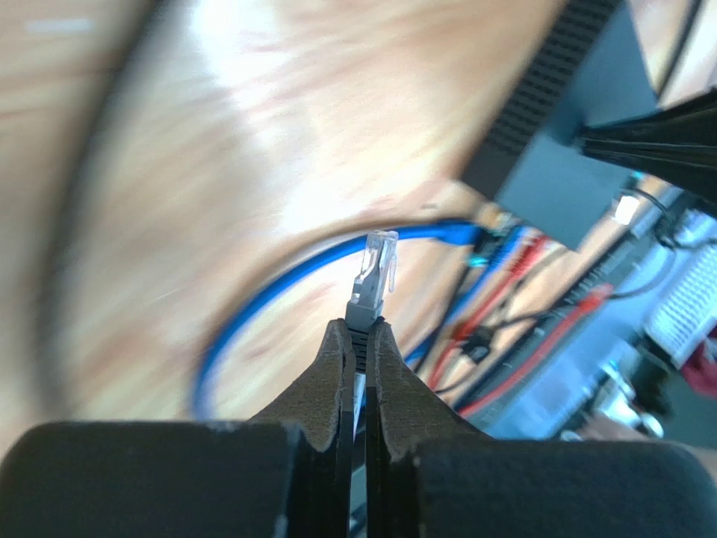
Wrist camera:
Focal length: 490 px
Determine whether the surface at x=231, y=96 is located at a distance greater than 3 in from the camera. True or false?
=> True
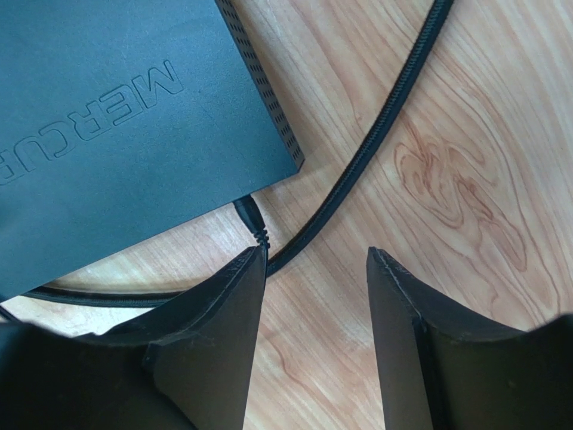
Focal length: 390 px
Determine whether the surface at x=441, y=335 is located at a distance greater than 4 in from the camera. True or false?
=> False
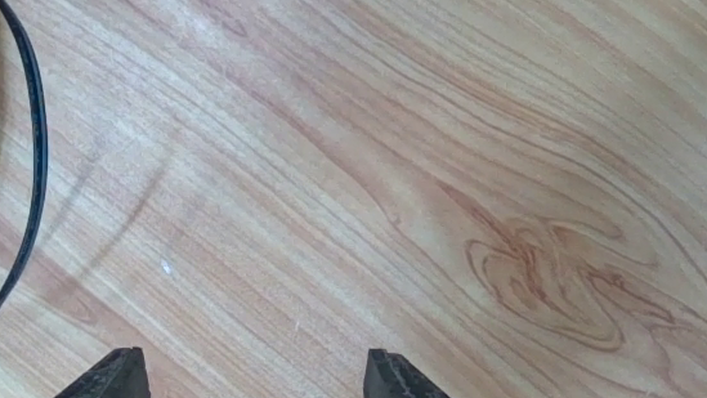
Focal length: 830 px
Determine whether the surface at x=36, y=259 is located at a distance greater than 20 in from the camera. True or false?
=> False
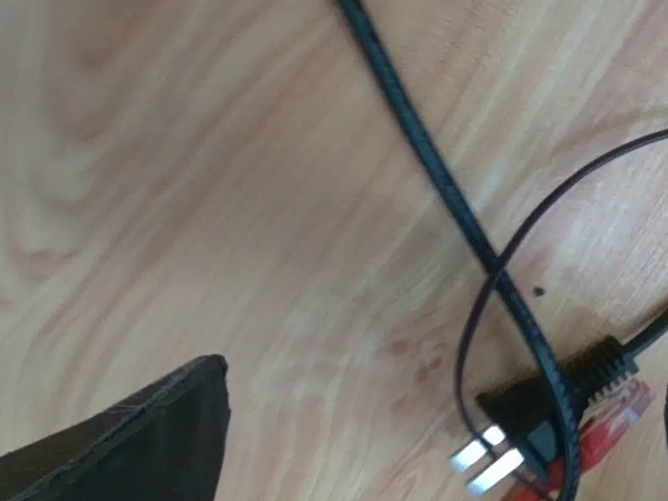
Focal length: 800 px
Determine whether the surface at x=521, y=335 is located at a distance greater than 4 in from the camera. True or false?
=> True
